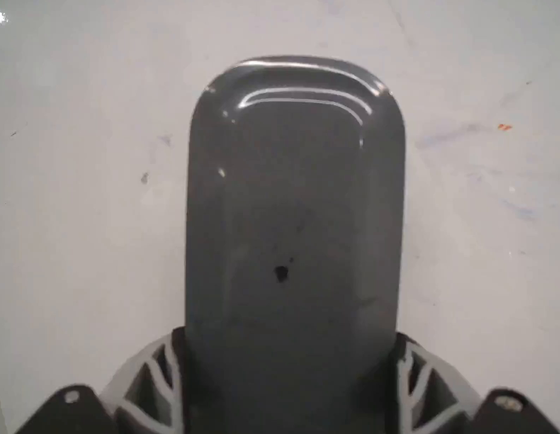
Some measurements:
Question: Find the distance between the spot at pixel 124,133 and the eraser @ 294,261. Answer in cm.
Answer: 9.5 centimetres or so.

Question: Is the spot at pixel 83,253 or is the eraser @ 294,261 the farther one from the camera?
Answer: The more distant is the spot at pixel 83,253.

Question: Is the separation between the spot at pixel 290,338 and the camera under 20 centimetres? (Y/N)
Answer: Y

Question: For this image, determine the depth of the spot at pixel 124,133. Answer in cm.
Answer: Estimated at 14.1 centimetres.

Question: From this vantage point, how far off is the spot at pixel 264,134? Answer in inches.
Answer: The depth is 3.6 inches.

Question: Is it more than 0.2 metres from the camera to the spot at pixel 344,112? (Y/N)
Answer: N

